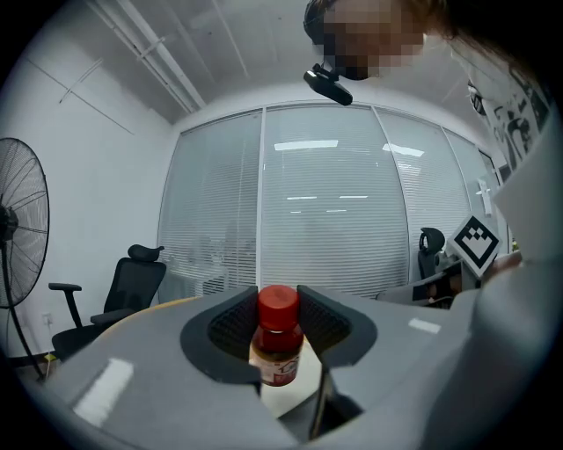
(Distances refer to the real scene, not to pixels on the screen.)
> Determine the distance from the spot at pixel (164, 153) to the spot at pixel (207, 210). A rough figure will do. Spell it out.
One thousand one hundred twenty-one millimetres
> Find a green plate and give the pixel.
Not in frame
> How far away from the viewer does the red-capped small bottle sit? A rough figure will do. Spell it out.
Ninety-five millimetres
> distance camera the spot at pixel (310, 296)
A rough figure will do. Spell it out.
Eighty-eight millimetres
